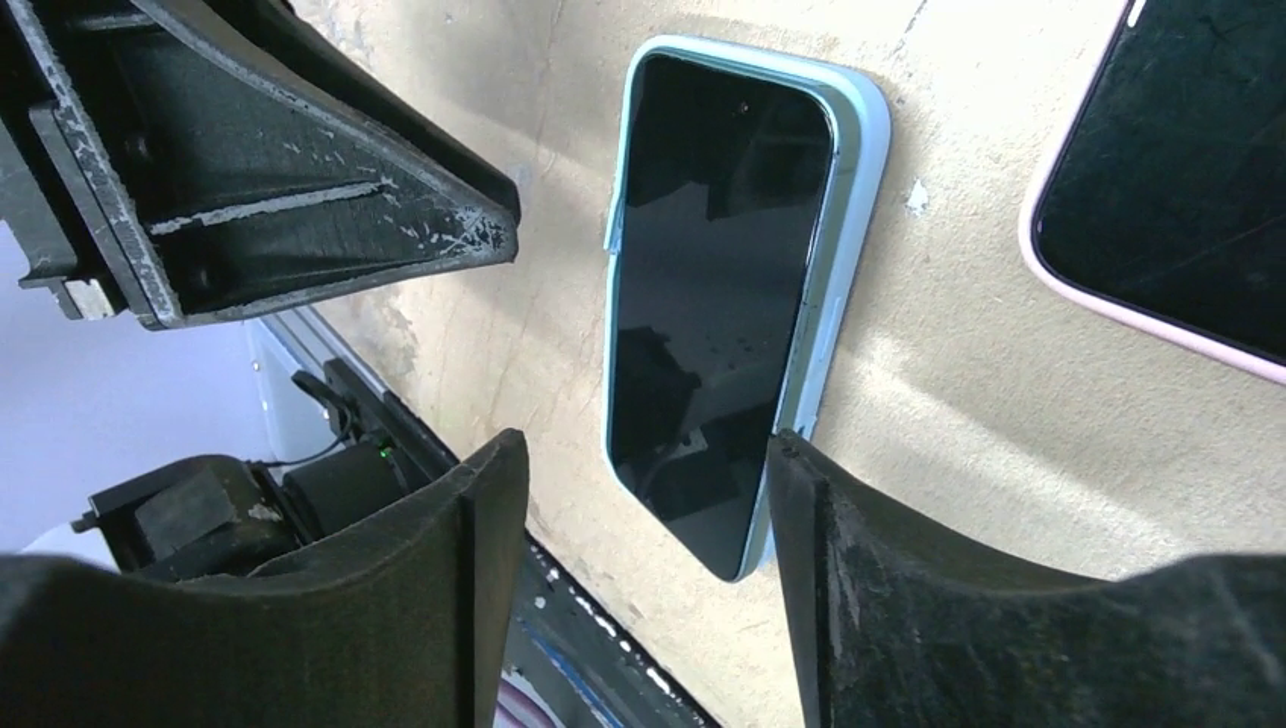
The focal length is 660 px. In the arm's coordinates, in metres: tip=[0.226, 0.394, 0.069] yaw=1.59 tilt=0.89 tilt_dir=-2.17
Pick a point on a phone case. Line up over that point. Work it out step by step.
Phone case: pixel (850, 97)
Spot straight below the gripper: (758, 386)
Error right in the picture ≈ 0.016 m
Error up in the picture ≈ 0.072 m
Picture right, in the arm's axes = (cos(yaw), sin(yaw)) = (cos(1.59), sin(1.59)) = (-0.019, 1.000)
Picture up, in the arm's axes = (-sin(yaw), cos(yaw)) = (-1.000, -0.019)
Move = error right × picture right + error up × picture up = 0.016 × (-0.019, 1.000) + 0.072 × (-1.000, -0.019) = (-0.072, 0.015) m
Goal = tip + move = (0.226, 0.394) + (-0.072, 0.015) = (0.154, 0.409) m
Distance to move = √((-0.072)² + 0.015²) = 0.074 m
Lined up before the move (within 0.02 m)? 0.074 ≥ 0.02, so no
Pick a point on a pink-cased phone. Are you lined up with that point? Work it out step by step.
Pink-cased phone: pixel (1189, 340)
Spot straight below the gripper: (758, 386)
Error right in the picture ≈ 0.084 m
Error up in the picture ≈ 0.035 m
Picture right, in the arm's axes = (cos(yaw), sin(yaw)) = (cos(1.59), sin(1.59)) = (-0.019, 1.000)
Picture up, in the arm's axes = (-sin(yaw), cos(yaw)) = (-1.000, -0.019)
Move = error right × picture right + error up × picture up = 0.084 × (-0.019, 1.000) + 0.035 × (-1.000, -0.019) = (-0.037, 0.083) m
Goal = tip + move = (0.226, 0.394) + (-0.037, 0.083) = (0.189, 0.477) m
Distance to move = √((-0.037)² + 0.083²) = 0.091 m
Lined up (within 0.02 m)? 0.091 ≥ 0.02, so no
